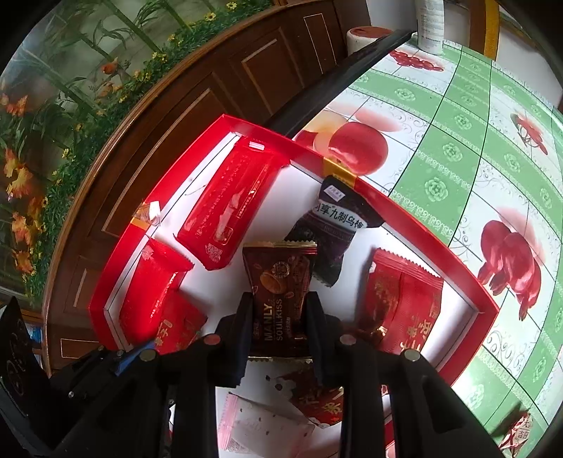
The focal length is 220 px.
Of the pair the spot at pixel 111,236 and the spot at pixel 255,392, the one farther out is the spot at pixel 111,236.
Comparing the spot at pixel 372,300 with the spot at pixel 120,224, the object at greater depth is the spot at pixel 120,224.
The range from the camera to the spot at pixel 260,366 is thirteen centimetres.
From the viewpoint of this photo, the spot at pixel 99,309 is eighteen centimetres away.
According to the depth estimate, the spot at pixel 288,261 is twelve centimetres from the camera.
